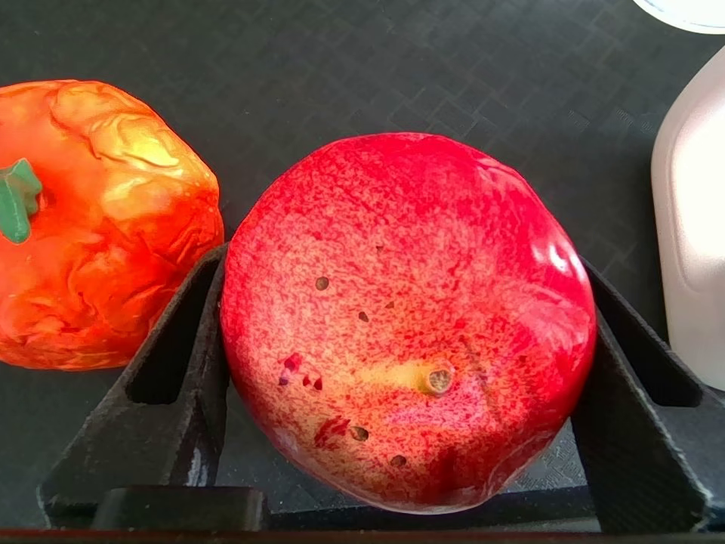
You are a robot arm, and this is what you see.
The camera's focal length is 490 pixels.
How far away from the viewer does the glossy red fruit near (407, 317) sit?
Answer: 0.074 meters
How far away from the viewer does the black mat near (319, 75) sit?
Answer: 0.173 meters
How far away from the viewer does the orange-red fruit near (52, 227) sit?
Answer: 0.103 meters
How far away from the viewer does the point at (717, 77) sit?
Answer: 0.126 meters
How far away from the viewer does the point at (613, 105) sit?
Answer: 0.166 meters
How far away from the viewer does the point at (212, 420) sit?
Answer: 0.083 meters
